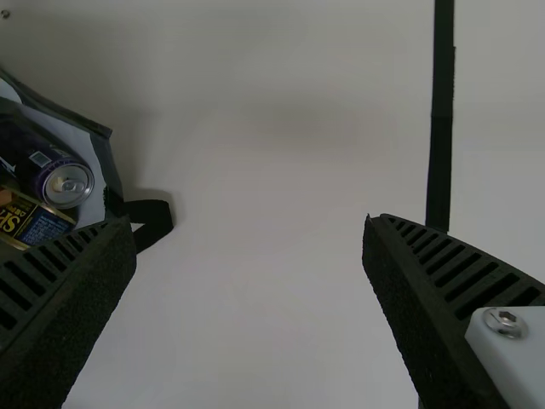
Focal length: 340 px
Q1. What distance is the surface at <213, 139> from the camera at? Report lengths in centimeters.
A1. 36.5 cm or so.

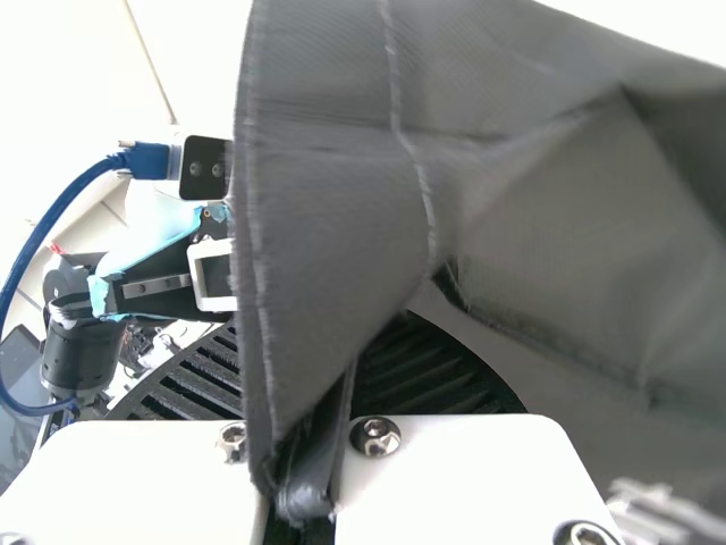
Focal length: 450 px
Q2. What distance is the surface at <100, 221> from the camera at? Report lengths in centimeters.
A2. 526.0 cm or so.

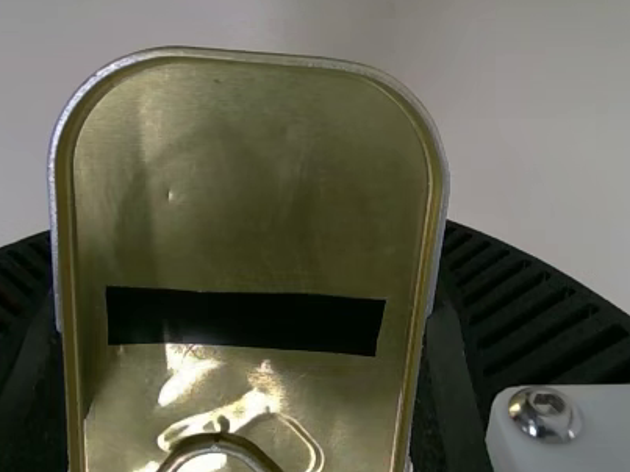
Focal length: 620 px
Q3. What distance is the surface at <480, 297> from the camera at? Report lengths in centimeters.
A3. 9.5 cm or so.

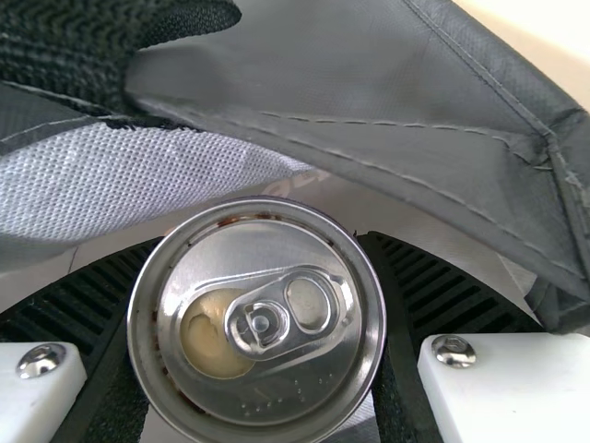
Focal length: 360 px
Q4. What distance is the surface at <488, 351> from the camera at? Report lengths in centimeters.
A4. 6.5 cm or so.

